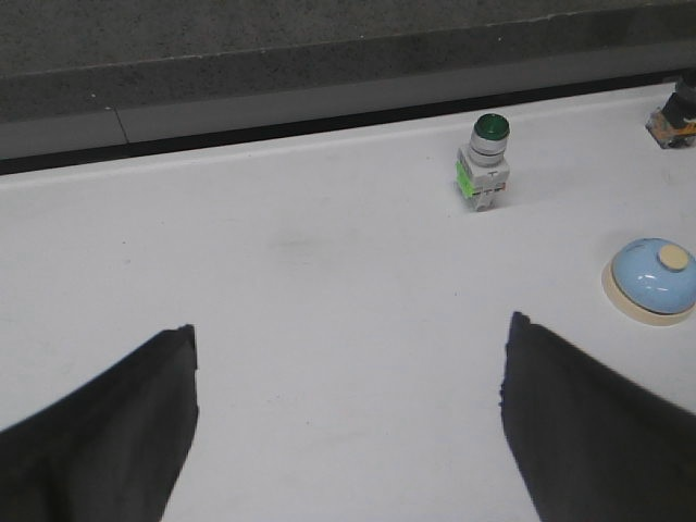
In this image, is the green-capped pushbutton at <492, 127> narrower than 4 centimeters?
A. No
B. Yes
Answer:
B.
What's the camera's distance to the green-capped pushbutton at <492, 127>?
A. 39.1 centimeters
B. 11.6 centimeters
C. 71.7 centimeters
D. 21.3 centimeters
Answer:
A.
